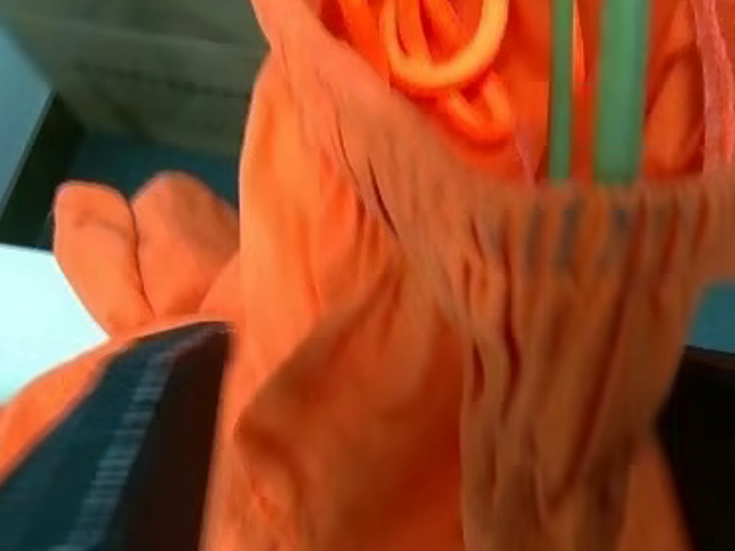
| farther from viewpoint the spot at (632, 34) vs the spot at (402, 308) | The spot at (402, 308). |
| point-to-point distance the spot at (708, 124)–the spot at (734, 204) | 29 mm. |
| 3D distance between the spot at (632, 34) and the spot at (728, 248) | 25 mm. |
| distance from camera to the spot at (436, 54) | 113 mm. |
